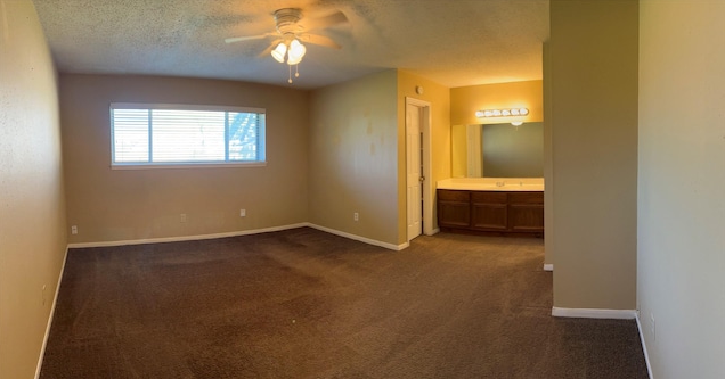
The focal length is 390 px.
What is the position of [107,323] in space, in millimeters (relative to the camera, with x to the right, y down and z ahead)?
(-1976, 1043, 3041)

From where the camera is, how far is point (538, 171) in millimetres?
6382

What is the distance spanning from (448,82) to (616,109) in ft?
11.8

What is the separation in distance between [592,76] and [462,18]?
1185 mm

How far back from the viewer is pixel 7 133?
1.97 m

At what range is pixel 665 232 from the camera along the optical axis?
1.90 m

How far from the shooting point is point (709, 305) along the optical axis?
124 centimetres

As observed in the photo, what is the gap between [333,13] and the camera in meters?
3.17

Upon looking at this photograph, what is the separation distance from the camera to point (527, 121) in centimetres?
624

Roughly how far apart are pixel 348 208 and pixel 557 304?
144 inches

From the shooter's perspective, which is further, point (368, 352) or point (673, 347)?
point (368, 352)

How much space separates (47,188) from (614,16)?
4824 millimetres

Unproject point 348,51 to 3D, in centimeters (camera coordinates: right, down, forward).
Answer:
(-16, -157, 445)

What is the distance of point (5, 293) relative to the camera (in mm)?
1752

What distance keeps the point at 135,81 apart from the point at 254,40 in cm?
277

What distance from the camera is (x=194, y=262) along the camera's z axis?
15.8 feet

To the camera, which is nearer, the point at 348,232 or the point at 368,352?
the point at 368,352

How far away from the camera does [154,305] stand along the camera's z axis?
341cm

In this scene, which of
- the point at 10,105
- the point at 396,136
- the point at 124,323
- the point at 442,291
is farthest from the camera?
the point at 396,136

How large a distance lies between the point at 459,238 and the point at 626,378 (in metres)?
3.82

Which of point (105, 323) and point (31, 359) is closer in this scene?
point (31, 359)

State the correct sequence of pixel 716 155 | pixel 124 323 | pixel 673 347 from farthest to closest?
pixel 124 323, pixel 673 347, pixel 716 155

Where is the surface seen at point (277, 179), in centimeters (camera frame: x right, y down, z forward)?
(-149, -18, 688)
